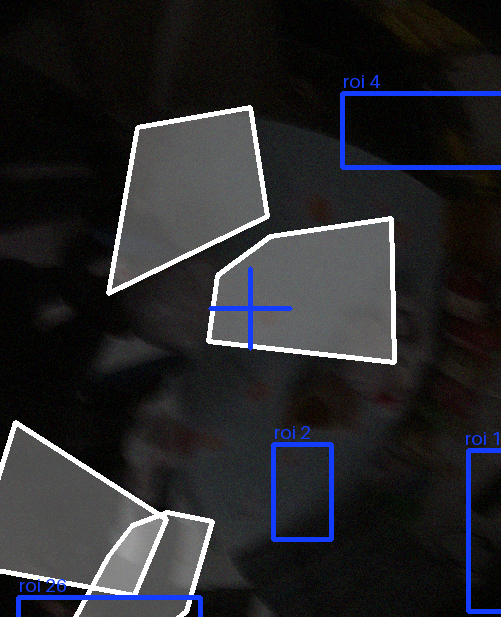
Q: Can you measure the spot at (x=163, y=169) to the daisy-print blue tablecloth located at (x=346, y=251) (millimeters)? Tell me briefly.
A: The distance is about 173 mm.
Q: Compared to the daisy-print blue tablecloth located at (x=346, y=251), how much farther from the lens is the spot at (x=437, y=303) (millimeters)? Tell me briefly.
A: Roughly 113 mm.
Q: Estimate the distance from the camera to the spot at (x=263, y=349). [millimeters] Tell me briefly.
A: Its depth is about 204 mm.
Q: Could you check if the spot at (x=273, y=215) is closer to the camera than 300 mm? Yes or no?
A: Yes
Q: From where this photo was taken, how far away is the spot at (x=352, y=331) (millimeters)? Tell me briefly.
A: Maybe 217 mm.
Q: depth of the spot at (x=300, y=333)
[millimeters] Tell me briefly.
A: Somewhere near 214 mm.
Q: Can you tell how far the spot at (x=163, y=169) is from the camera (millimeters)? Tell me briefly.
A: That's 136 mm.
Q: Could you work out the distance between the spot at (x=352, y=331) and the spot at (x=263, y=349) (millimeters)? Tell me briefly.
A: I get 92 mm.
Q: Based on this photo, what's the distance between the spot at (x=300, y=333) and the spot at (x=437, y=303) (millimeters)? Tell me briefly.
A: They're about 315 mm apart.
